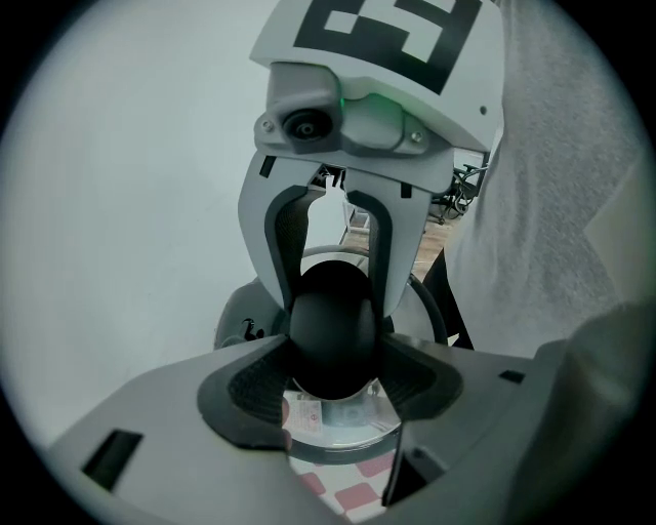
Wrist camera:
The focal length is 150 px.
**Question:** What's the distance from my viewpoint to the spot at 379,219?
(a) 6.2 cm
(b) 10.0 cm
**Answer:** b

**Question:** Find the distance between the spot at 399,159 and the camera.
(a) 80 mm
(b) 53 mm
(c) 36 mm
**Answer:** a

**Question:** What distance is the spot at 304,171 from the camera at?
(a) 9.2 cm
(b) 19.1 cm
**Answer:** a

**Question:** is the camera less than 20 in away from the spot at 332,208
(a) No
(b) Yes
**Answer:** a

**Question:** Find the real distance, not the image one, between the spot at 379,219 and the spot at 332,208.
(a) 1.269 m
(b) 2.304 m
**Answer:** a

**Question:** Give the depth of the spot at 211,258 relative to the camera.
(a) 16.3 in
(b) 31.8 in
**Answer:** a

